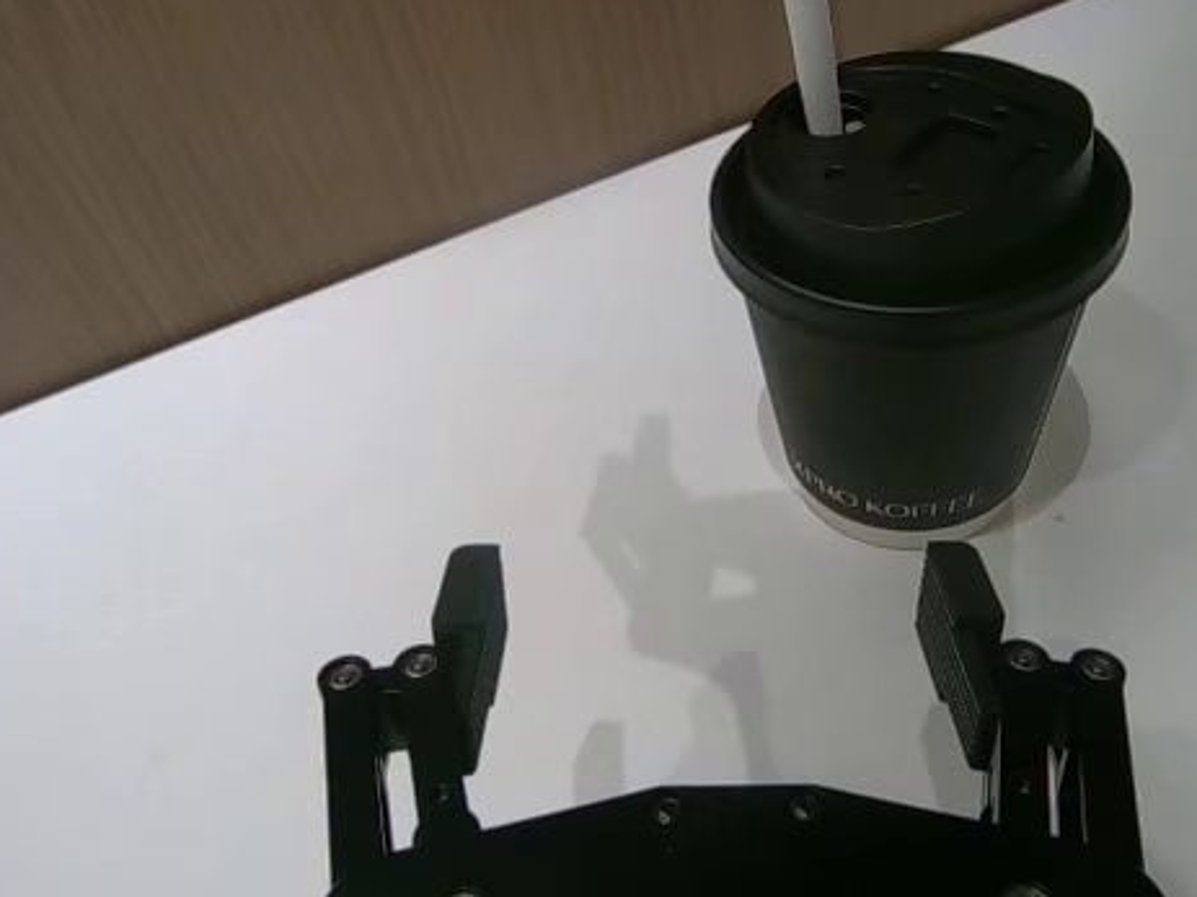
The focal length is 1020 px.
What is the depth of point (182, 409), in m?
0.348
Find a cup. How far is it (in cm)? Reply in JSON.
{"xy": [919, 257], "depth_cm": 20.2}
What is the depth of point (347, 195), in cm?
37.0
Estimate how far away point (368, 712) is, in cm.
15.0
